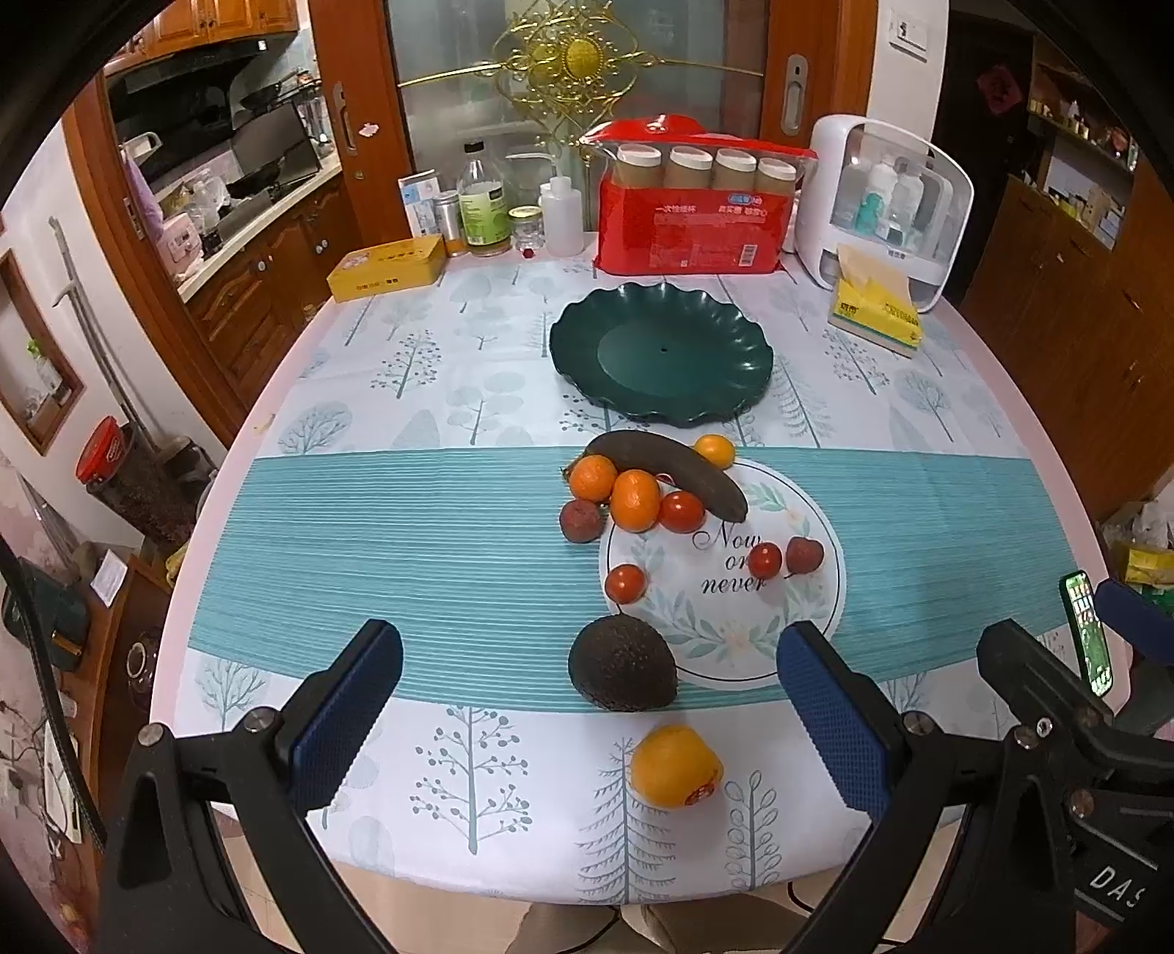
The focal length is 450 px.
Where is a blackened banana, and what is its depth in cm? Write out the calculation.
Position in the image: (671, 472)
Opposite edges: (596, 436), (746, 500)
Apparent span = sqrt((746 - 596)^2 + (500 - 436)^2) = 163 px
Actual span: about 13.5 cm
Distance from the camera = focal length * actual span / apparent span = 450 * 13.5 / 163 = 37.3 cm
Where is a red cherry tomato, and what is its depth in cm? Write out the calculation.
Position in the image: (682, 510)
Opposite edges: (659, 509), (705, 515)
Apparent span = sqrt((705 - 659)^2 + (515 - 509)^2) = 46 px
Actual span: about 3.6 cm
Distance from the camera = focal length * actual span / apparent span = 450 * 3.6 / 46 = 35.2 cm
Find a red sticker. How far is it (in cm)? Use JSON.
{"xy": [701, 792], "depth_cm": 21.1}
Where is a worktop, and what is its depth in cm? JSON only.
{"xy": [411, 528], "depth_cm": 36.3}
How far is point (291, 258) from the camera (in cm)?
131.4
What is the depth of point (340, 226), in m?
1.609
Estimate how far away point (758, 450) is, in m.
0.401
